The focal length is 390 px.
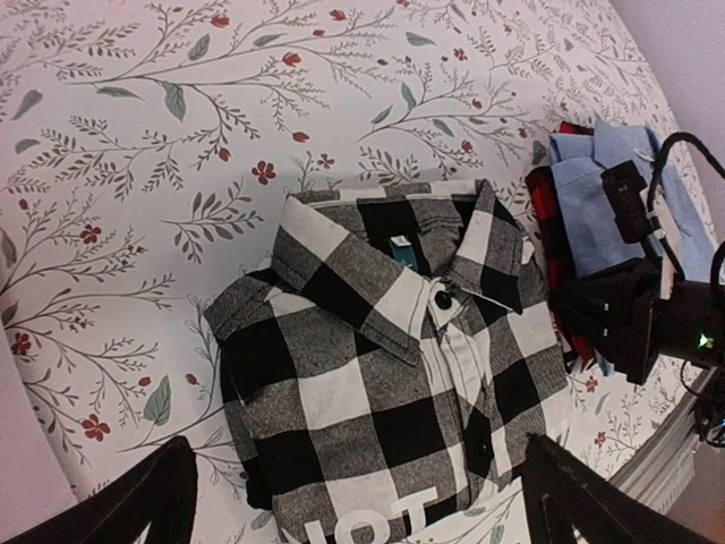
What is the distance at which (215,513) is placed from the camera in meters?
0.21

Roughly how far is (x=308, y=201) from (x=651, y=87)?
663 mm

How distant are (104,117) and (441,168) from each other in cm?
26.5

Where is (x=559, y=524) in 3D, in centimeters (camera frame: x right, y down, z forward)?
(5.1, 6.6, 7.5)

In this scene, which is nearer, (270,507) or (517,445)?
(270,507)

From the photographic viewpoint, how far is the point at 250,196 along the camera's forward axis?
0.824 feet

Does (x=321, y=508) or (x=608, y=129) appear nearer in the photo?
(x=321, y=508)

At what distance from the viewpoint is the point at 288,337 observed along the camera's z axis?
0.635ft

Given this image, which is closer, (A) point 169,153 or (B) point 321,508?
(B) point 321,508

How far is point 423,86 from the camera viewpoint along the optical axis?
314 mm

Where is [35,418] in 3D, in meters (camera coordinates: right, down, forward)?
(-0.192, 0.090, 0.161)

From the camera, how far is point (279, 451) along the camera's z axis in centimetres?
19.6

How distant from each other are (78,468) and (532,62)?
1.858 feet

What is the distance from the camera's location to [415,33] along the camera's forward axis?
325mm

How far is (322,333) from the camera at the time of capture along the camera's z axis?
0.20 meters

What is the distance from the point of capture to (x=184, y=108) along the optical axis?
0.808ft

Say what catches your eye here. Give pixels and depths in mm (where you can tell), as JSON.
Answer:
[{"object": "red-and-black shirt", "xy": [552, 215], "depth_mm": 309}, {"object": "black-and-white checked shirt", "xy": [385, 374], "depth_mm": 210}, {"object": "folded light blue shirt", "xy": [595, 170]}]

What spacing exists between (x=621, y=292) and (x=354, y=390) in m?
0.19
